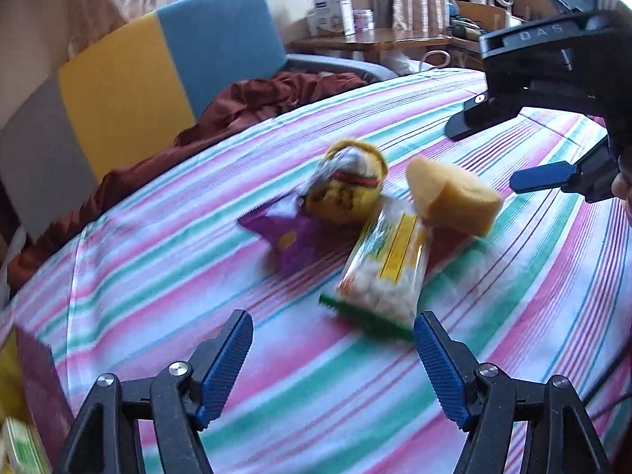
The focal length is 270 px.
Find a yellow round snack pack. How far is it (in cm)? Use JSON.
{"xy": [349, 192], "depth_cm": 18.4}
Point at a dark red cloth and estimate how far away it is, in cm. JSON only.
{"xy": [254, 102], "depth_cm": 50.9}
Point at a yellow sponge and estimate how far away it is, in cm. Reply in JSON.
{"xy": [456, 193], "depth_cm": 15.7}
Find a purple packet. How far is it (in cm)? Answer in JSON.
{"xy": [284, 236], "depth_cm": 18.1}
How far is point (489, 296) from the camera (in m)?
0.156
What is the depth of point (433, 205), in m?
0.164
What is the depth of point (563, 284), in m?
0.147
